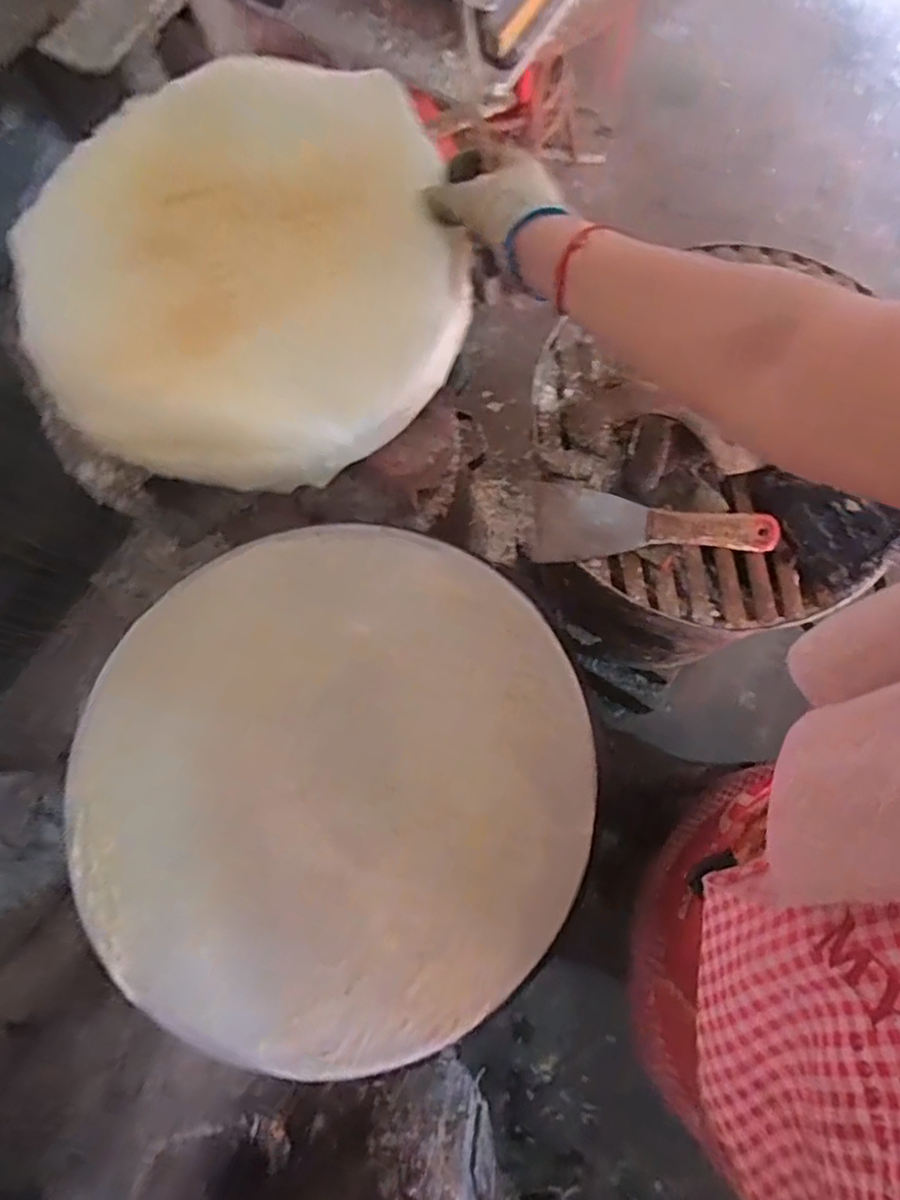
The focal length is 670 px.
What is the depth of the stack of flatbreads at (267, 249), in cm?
57.8
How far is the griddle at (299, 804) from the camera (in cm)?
47.3
